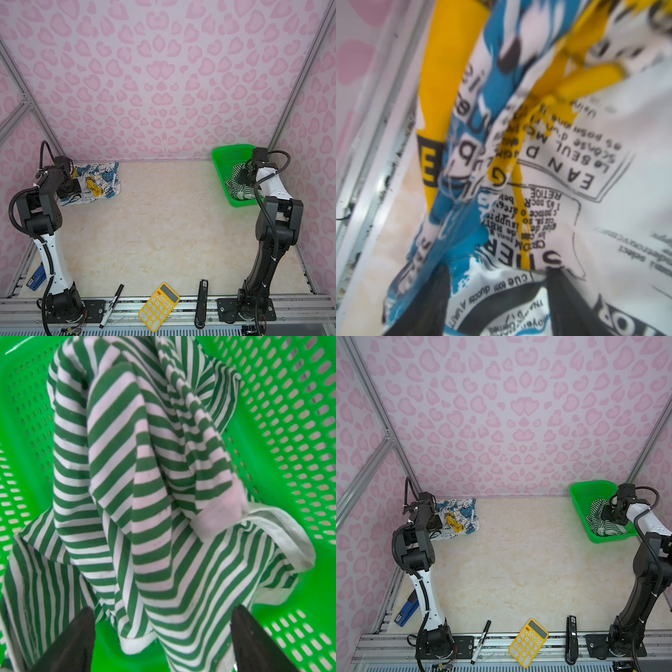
Q1. What is the lateral distance, with direction, from the gripper tips to the green-and-white striped garment seen at (138, 469)? Answer in mm. No need to be exact.
A1. left: 8 mm

Q2. how far ahead of the gripper tips is the green-and-white striped garment seen at (138, 469) along its axis
Answer in mm. No need to be exact.
A2. ~22 mm

Q3. Looking at the wrist camera feed, what's the up/down separation between the green-and-white striped garment seen at (138, 469) and the gripper's pointing line? Answer in mm. No need to be exact.
A3. up: 56 mm

